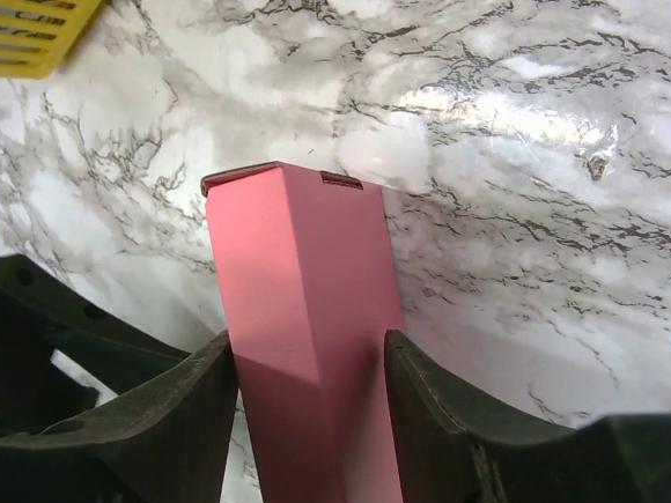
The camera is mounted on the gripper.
does the gripper's pointing line pass within 2 cm of the pink paper box at [304, 257] Answer: No.
What is the depth value of the pink paper box at [304, 257], in centimeters? Roughly is fine. Just the number. Answer: 12
